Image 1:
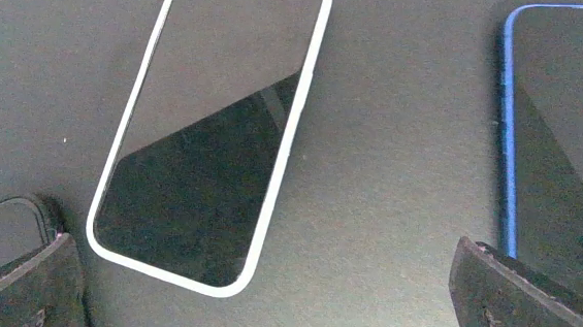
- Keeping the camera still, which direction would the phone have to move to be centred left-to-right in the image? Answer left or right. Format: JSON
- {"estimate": "right"}
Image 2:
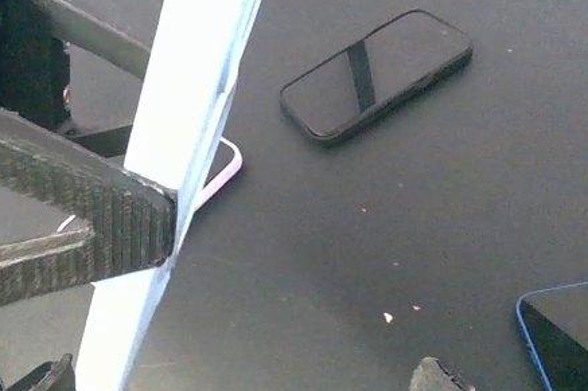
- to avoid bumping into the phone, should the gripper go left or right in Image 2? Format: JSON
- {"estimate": "left"}
